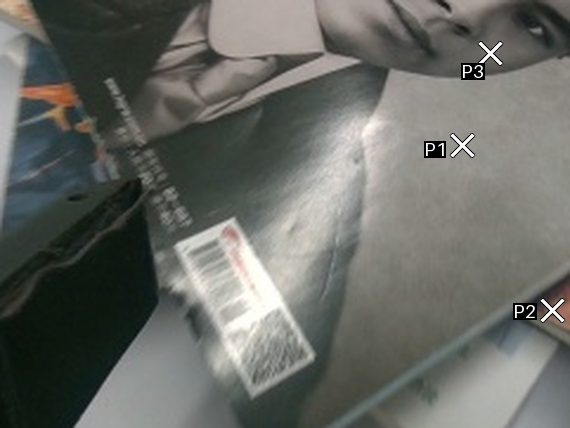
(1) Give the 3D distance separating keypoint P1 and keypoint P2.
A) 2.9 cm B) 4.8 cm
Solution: B
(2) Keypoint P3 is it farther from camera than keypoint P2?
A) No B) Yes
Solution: B
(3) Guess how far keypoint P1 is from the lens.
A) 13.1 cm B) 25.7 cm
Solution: A
